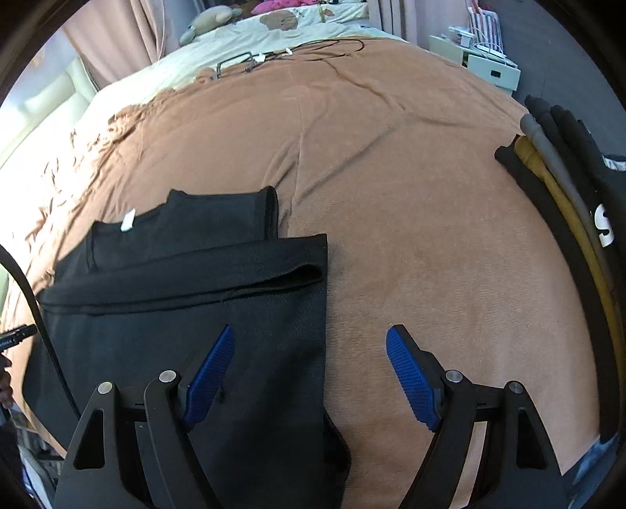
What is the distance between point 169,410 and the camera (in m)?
0.053

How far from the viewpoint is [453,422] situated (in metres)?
0.051

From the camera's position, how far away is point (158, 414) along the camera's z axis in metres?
0.050

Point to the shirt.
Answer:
(188,298)

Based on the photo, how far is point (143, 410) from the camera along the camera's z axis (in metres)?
0.055

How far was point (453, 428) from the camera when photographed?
1.93 inches

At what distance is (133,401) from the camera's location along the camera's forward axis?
0.057 m
